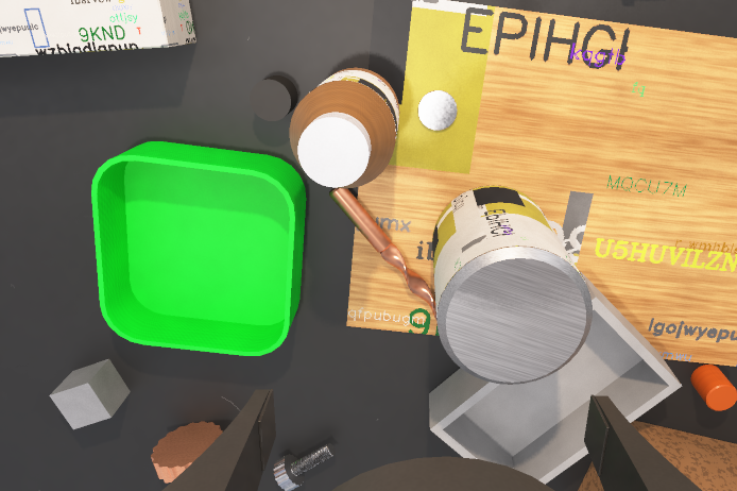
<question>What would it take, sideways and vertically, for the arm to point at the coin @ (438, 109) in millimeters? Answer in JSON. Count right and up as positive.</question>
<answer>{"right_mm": 10, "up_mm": 51}</answer>
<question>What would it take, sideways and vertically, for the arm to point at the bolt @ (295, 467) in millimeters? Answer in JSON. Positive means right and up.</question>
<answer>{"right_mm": -91, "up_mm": -201}</answer>
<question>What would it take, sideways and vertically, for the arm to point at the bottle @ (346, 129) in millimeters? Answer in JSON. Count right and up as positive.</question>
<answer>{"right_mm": -32, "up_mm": 57}</answer>
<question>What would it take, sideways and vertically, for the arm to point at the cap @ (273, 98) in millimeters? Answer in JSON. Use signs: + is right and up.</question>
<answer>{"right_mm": -81, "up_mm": 60}</answer>
